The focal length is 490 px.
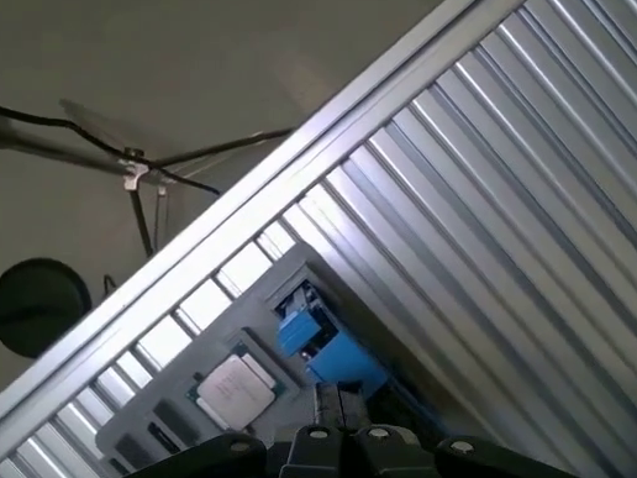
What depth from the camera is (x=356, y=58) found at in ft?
3.83

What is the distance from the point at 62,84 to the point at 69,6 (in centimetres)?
18.2

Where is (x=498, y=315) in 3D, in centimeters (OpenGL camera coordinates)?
(12.6, -5.4, -34.8)

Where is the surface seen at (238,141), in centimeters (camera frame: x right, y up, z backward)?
(-18.5, 22.6, -113.7)

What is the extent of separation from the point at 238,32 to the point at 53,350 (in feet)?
3.27

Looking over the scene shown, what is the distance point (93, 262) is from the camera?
1.15 m

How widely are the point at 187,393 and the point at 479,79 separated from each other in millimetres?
295

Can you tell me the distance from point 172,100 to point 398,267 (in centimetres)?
96.1

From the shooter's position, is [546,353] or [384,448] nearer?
[384,448]

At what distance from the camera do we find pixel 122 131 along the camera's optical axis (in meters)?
1.14

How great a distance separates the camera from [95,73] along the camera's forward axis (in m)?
1.14

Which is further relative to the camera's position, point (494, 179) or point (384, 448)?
point (494, 179)

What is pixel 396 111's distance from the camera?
1.140 ft

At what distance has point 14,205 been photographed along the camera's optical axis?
1.14 metres

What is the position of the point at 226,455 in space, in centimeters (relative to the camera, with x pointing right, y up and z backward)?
(-2.1, -5.0, -11.0)

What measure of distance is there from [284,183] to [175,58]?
947mm

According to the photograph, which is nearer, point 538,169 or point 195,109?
point 538,169

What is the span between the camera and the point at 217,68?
1152mm

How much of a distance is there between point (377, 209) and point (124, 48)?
3.388ft

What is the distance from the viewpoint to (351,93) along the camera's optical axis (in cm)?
34.3

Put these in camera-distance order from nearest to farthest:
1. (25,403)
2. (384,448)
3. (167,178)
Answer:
1. (384,448)
2. (25,403)
3. (167,178)

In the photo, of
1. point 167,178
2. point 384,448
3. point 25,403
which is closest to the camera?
point 384,448

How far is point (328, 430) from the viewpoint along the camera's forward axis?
12.7cm
